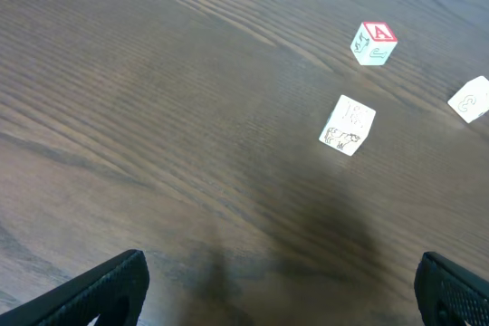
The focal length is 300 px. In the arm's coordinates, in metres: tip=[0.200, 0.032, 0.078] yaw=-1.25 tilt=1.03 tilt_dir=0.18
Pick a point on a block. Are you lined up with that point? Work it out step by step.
Block: pixel (346, 130)
Spot straight below the gripper: (242, 301)
Gap right in the image ≈ 0.065 m
Gap up in the image ≈ 0.115 m
Image right, in the arm's axes = (cos(yaw), sin(yaw)) = (cos(-1.25), sin(-1.25)) = (0.315, -0.949)
Image up, in the arm's axes = (-sin(yaw), cos(yaw)) = (0.949, 0.315)
Move = gap right × image right + gap up × image up = 0.065 × (0.315, -0.949) + 0.115 × (0.949, 0.315) = (0.130, -0.025) m
Goal = tip + move = (0.200, 0.032) + (0.130, -0.025) = (0.330, 0.007) m
Length of the move = √(0.130² + (-0.025)²) = 0.132 m
Lined up (within 0.02 m)? 0.132 ≥ 0.02, so no
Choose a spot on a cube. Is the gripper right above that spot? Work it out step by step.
Cube: pixel (479, 95)
Spot straight below the gripper: (242, 301)
Gap right in the image ≈ 0.209 m
Gap up in the image ≈ 0.182 m
Image right, in the arm's axes = (cos(yaw), sin(yaw)) = (cos(-1.25), sin(-1.25)) = (0.315, -0.949)
Image up, in the arm's axes = (-sin(yaw), cos(yaw)) = (0.949, 0.315)
Move = gap right × image right + gap up × image up = 0.209 × (0.315, -0.949) + 0.182 × (0.949, 0.315) = (0.239, -0.141) m
Goal = tip + move = (0.200, 0.032) + (0.239, -0.141) = (0.439, -0.109) m
Length of the move = √(0.239² + (-0.141)²) = 0.277 m
Lined up (within 0.02 m)? 0.277 ≥ 0.02, so no
